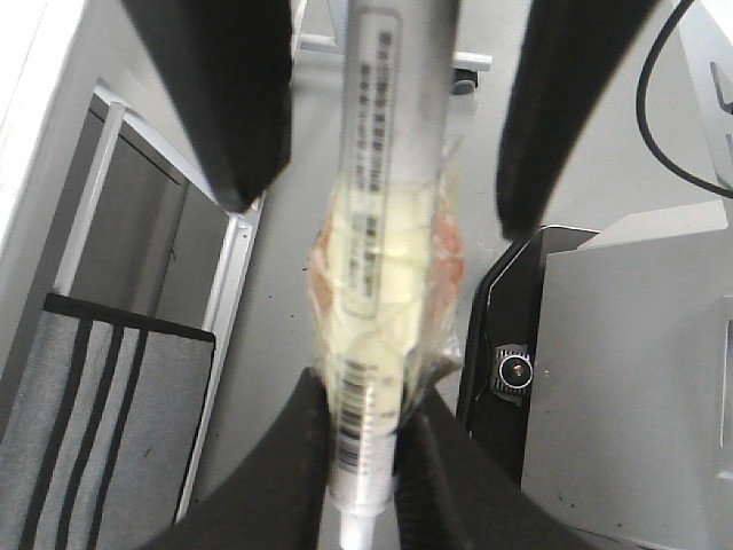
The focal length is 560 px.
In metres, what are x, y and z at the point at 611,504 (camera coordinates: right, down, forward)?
(0.250, 0.259, 0.586)

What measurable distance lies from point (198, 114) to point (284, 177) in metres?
1.053

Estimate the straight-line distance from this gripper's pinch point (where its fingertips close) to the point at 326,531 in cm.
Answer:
16.8

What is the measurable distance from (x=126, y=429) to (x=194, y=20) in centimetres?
44.8

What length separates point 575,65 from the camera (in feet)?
0.199

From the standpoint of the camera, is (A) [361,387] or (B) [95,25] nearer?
(A) [361,387]

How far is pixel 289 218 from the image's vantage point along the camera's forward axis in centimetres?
108.5

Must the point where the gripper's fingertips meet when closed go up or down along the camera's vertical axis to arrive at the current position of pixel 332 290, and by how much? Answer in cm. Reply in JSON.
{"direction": "up", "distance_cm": 2.7}

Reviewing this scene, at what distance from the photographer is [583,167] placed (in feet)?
3.453

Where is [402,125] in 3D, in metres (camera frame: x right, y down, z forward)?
(0.005, -0.017, 0.074)

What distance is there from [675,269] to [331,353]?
0.555 metres

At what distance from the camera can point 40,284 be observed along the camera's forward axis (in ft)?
1.123

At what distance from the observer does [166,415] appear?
20.30 inches

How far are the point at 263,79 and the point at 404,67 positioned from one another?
0.072 feet

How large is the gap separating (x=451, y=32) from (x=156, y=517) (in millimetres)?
573

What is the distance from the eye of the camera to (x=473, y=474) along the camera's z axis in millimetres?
78

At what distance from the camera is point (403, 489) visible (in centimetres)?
9.9

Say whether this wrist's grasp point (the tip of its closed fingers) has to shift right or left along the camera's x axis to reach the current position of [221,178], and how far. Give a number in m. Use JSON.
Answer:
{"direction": "left", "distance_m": 0.020}

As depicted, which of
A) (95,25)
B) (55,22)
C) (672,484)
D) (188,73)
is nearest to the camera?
(188,73)

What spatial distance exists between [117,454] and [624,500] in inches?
18.69

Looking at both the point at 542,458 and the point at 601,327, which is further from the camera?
the point at 542,458

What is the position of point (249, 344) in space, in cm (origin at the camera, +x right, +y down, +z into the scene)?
(-21.6, 16.8, 103.1)

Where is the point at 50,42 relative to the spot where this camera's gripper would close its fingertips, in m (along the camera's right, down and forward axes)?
(-0.150, -0.132, 0.155)

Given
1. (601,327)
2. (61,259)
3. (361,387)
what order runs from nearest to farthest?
(361,387) < (61,259) < (601,327)

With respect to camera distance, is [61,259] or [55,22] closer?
[55,22]

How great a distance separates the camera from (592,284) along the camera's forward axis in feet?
2.278

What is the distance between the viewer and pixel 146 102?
0.409m
